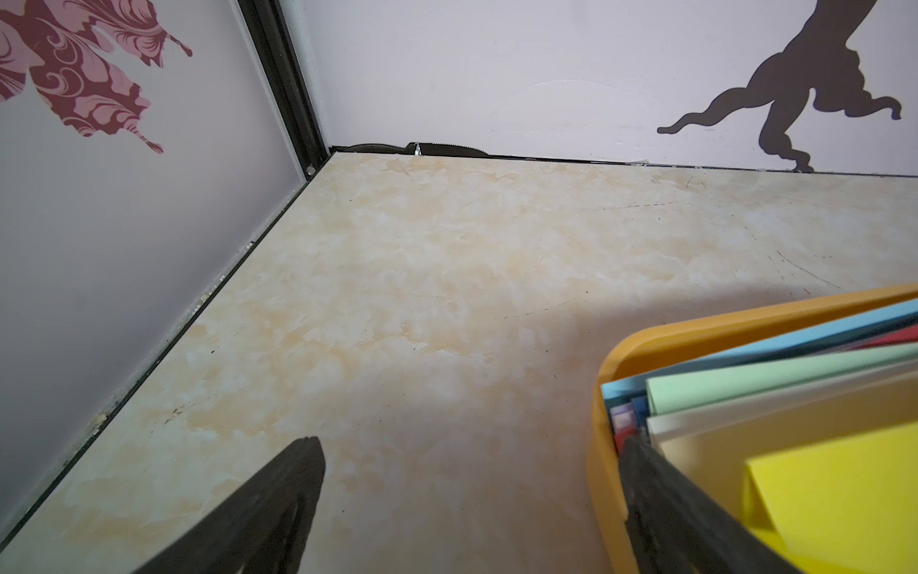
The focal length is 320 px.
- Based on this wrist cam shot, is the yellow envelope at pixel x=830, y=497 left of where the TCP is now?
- No.
